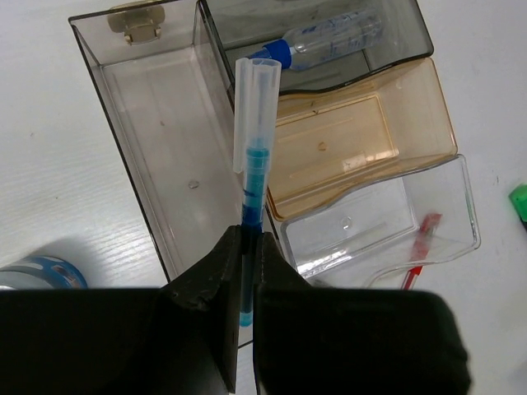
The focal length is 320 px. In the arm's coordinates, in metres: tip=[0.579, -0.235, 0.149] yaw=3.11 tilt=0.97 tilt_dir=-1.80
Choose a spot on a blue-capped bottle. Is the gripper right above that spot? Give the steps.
Blue-capped bottle: pixel (306, 47)
Where the gripper would land: (216, 228)
Offset right in the image ≈ 0.065 m
Offset up in the image ≈ 0.147 m
Image right, in the arm's axes = (cos(yaw), sin(yaw)) = (cos(3.11), sin(3.11)) = (-1.000, 0.032)
Image up, in the arm's axes = (-sin(yaw), cos(yaw)) = (-0.032, -1.000)
Move = offset right × image right + offset up × image up = 0.065 × (-1.000, 0.032) + 0.147 × (-0.032, -1.000) = (-0.070, -0.145) m
New position = tip + move = (0.579, -0.235) + (-0.070, -0.145) = (0.509, -0.380) m
Length of the move = √((-0.070)² + (-0.145)²) = 0.161 m
Lined up (within 0.02 m)? 0.161 ≥ 0.02, so no
